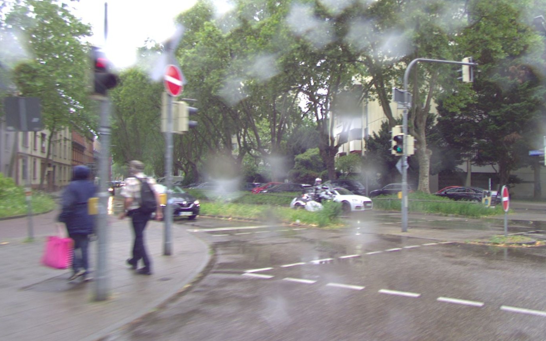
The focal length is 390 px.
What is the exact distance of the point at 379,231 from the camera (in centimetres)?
1168

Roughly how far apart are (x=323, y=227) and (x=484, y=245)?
4.75 meters

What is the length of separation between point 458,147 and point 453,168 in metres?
4.50

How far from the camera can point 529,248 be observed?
901cm

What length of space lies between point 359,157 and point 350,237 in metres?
39.1

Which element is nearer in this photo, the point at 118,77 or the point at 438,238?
the point at 118,77

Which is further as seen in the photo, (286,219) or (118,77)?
(286,219)

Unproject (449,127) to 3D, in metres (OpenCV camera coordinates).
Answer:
(16.84, -3.90, 37.77)

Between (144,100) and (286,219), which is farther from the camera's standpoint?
(144,100)

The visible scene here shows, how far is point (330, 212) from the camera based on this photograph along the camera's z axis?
13232 mm

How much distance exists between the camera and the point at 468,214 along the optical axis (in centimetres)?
1901

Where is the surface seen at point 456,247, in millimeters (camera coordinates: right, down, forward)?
(3993, 1623, 8603)

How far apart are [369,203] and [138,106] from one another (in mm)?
32492

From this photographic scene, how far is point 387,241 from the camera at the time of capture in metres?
9.41

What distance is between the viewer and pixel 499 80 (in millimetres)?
30770

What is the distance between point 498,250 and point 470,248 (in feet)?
1.75

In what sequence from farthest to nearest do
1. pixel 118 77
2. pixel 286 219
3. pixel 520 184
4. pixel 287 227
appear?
pixel 520 184
pixel 286 219
pixel 287 227
pixel 118 77

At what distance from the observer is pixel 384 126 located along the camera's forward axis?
4110 centimetres

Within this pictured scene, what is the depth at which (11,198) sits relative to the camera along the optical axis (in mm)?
17794

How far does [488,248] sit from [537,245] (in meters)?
2.02

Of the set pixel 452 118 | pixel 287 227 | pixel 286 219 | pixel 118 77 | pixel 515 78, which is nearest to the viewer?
pixel 118 77

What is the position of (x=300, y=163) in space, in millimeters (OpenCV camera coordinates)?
(4318, -1155, 62599)

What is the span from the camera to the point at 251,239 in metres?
9.68
